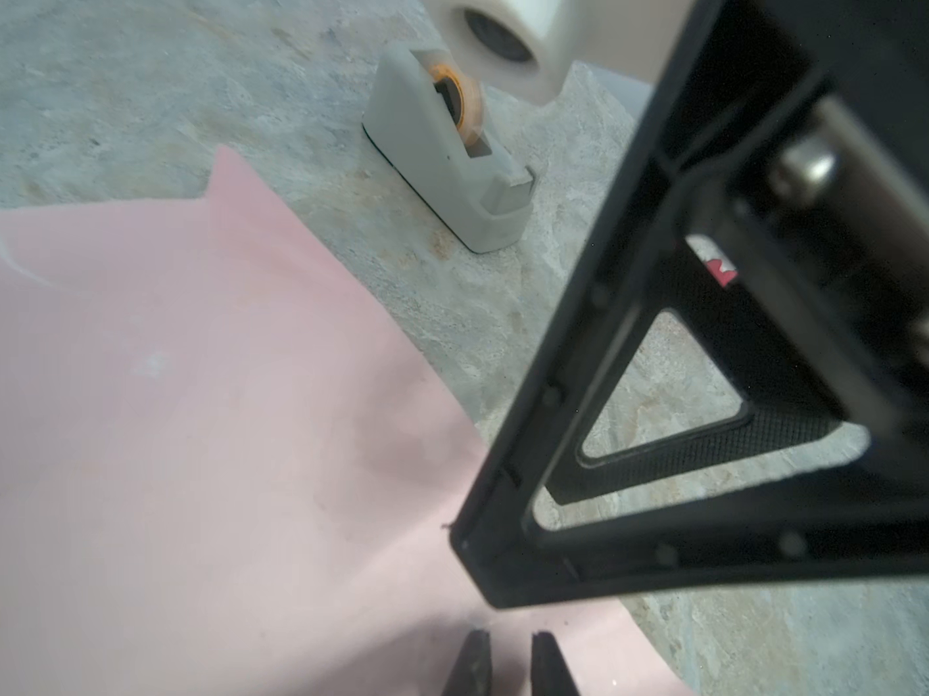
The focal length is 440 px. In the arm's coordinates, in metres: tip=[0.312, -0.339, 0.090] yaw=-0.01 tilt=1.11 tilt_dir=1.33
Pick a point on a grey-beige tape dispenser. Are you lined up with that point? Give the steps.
Grey-beige tape dispenser: at (459, 181)
Spot straight below the gripper: (422, 673)
Offset right in the picture ≈ -0.012 m (measured in the arm's xy plane; from this camera angle, the point appears right of the landing spot)
Offset up in the picture ≈ 0.227 m
Picture right, in the arm's axes = (cos(yaw), sin(yaw)) = (cos(-0.01), sin(-0.01)) = (1.000, -0.010)
Picture up, in the arm's axes = (-sin(yaw), cos(yaw)) = (0.010, 1.000)
Move = offset right × picture right + offset up × picture up = -0.012 × (1.000, -0.010) + 0.227 × (0.010, 1.000) = (-0.010, 0.227) m
New position = tip + move = (0.312, -0.339) + (-0.010, 0.227) = (0.302, -0.112) m
Distance to move = √((-0.010)² + 0.227²) = 0.227 m
Lined up (within 0.02 m)? 0.227 ≥ 0.02, so no
